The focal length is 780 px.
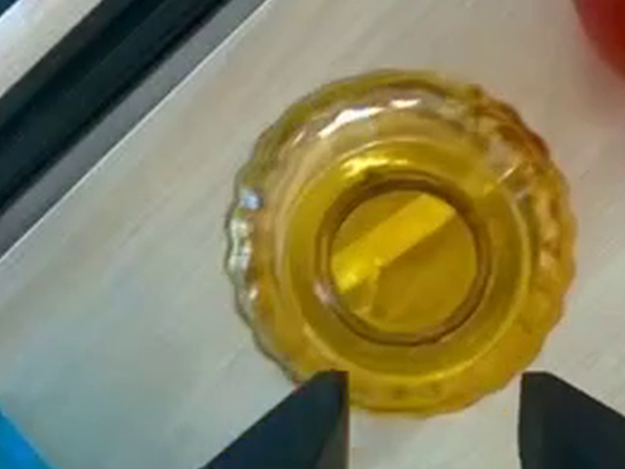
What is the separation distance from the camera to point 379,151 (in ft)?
0.404

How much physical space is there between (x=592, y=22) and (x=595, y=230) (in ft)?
0.176

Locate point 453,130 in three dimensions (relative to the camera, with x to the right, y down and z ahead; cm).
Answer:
(2.3, -1.6, 12.3)

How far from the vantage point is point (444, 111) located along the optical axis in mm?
124

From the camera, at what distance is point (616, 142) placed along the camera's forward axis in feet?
0.643

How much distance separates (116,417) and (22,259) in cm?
4.9

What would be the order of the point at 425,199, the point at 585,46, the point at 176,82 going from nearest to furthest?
the point at 425,199 → the point at 585,46 → the point at 176,82

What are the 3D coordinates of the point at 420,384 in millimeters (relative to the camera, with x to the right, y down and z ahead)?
(18, 24, 124)

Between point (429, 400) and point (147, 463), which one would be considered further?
point (147, 463)

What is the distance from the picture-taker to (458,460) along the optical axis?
0.204 meters

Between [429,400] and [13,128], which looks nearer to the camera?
[429,400]

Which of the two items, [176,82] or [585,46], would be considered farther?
[176,82]

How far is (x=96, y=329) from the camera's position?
0.212 metres

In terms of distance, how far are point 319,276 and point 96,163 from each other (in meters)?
0.106

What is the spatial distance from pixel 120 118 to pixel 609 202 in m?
0.138

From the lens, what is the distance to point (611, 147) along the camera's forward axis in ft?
0.644

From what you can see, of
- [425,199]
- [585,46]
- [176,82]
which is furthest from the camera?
[176,82]

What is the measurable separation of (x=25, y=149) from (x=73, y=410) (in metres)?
0.078

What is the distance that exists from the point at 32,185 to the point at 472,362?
0.157 m

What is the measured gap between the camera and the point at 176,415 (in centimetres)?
21.1

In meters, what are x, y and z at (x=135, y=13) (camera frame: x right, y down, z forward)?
(-0.051, -0.064, 0.233)

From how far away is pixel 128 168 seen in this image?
0.210 m

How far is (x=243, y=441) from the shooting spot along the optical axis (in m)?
0.082
